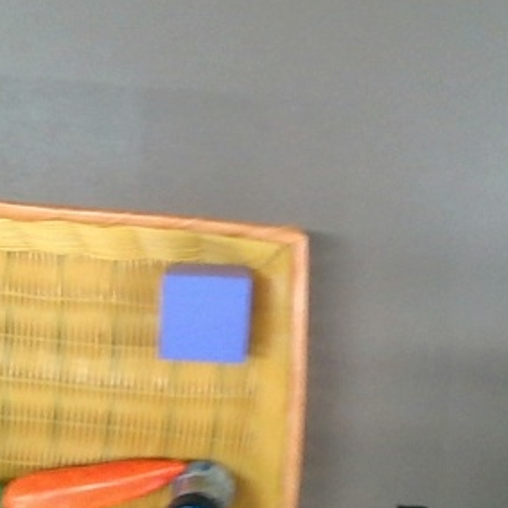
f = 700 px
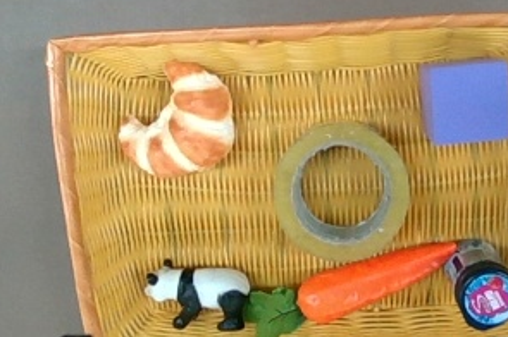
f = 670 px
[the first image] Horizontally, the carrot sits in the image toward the left.
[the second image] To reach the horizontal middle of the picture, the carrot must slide left.
